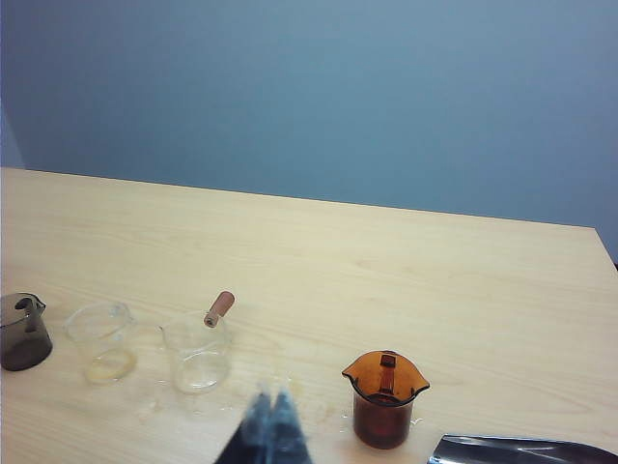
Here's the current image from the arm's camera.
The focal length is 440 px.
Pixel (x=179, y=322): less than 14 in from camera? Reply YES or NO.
NO
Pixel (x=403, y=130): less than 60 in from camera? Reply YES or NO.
YES
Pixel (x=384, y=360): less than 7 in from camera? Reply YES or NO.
NO
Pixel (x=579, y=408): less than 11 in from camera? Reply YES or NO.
NO
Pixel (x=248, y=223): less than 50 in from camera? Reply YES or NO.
YES
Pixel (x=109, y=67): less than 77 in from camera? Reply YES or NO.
YES
